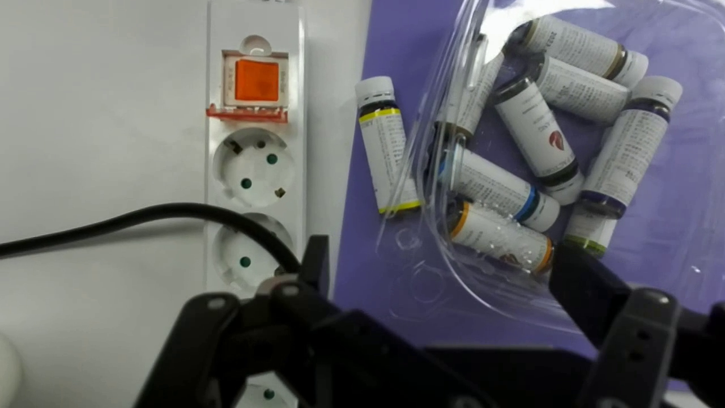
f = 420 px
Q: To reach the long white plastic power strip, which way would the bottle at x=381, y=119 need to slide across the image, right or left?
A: left
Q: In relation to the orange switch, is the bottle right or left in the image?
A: right
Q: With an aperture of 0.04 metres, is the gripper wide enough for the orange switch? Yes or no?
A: Yes.
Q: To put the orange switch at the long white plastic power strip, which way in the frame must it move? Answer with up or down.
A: down
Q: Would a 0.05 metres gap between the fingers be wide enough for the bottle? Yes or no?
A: Yes.
